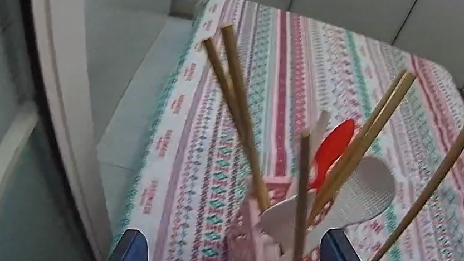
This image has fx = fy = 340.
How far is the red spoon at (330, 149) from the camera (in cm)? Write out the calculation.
Actual size ~ 5.0 cm
Edge pixels: (314, 174), (351, 119)
Apparent size = sqrt((351 - 314)**2 + (174 - 119)**2) = 66 px
Distance from the camera = focal length * actual size / apparent size = 340 * 5.0 / 66 = 25.8 cm
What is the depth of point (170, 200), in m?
0.346
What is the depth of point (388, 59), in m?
0.670
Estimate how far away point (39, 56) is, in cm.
19.8
